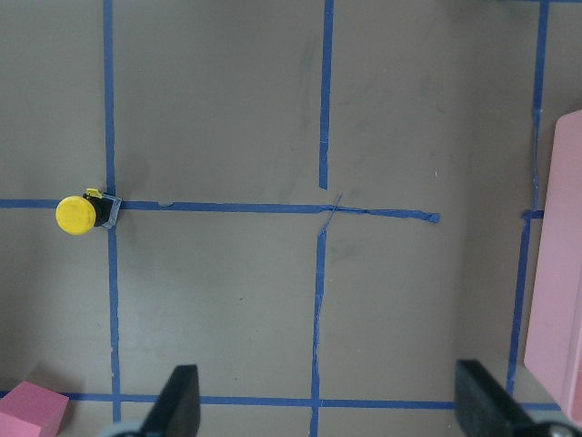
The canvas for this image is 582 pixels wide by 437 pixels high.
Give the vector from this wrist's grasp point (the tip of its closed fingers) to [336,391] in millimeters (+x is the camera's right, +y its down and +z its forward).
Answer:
(41, 149, 351)

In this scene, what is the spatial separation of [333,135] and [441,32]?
0.16 m

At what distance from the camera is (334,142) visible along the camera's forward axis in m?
0.47

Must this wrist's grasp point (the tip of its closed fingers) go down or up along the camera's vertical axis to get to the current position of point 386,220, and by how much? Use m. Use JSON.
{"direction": "up", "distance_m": 0.057}

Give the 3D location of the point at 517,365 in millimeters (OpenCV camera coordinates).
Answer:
(271, 175, 505)

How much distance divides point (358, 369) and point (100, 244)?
1.109 ft

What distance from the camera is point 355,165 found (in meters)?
0.47

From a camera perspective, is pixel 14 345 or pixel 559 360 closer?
pixel 559 360

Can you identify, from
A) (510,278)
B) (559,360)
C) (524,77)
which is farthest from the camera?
(510,278)

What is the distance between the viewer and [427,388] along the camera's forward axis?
0.51 m

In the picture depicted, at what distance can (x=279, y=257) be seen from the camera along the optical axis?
1.608 feet

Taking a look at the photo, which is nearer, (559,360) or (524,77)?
(559,360)

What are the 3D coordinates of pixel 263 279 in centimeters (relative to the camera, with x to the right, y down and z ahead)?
(-3.4, 6.9, 49.4)

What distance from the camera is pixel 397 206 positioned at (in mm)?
481

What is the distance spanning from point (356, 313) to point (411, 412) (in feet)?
0.47

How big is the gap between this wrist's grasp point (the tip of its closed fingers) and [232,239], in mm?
339

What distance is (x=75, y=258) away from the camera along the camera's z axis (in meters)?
0.49

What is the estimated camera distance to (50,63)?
463 millimetres

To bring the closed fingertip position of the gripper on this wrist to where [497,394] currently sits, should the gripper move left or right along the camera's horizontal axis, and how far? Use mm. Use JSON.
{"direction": "right", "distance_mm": 46}

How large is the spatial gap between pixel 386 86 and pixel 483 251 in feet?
0.72

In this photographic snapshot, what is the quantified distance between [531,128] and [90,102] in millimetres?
491

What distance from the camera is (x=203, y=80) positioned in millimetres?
464

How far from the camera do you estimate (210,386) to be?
51.2 centimetres

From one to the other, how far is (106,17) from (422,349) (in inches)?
20.40

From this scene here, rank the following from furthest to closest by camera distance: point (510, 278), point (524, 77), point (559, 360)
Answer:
point (510, 278) → point (524, 77) → point (559, 360)

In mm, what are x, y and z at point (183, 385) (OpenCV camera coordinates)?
(-33, 51, 129)

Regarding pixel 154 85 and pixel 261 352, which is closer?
pixel 154 85
